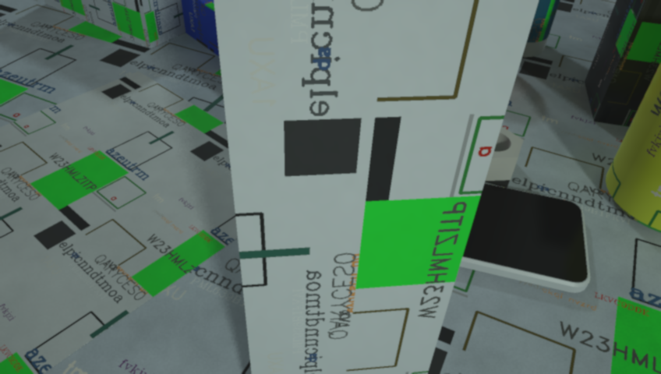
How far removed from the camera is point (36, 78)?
45.7 cm

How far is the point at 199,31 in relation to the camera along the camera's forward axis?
0.51 metres

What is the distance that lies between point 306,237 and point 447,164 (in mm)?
46

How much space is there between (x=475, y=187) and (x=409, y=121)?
33mm

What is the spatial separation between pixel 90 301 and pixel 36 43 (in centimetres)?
32.1

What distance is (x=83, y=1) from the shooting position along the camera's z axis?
52.3 centimetres

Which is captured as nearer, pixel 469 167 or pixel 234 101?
pixel 234 101

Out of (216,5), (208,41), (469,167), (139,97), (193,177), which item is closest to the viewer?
(216,5)

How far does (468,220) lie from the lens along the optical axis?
0.17m

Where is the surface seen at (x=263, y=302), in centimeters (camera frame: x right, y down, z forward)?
(-2.2, 3.8, 18.1)

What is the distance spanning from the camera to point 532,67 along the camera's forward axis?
1.664ft

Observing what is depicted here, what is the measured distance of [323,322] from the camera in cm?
19.2

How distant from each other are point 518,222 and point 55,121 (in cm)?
33.9

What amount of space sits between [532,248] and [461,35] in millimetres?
227

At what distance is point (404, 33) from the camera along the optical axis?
4.83 inches

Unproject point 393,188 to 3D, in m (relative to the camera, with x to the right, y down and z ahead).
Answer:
(0.018, 0.001, 0.154)

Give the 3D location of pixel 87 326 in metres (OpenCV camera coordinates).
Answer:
(-0.123, 0.071, 0.278)

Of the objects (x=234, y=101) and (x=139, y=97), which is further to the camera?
(x=139, y=97)

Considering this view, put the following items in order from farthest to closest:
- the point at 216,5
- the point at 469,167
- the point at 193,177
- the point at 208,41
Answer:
1. the point at 208,41
2. the point at 193,177
3. the point at 469,167
4. the point at 216,5

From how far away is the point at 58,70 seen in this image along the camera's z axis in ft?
1.53

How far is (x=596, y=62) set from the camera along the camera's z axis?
0.46m

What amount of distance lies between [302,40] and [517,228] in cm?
25.1

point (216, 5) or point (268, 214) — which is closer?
point (216, 5)
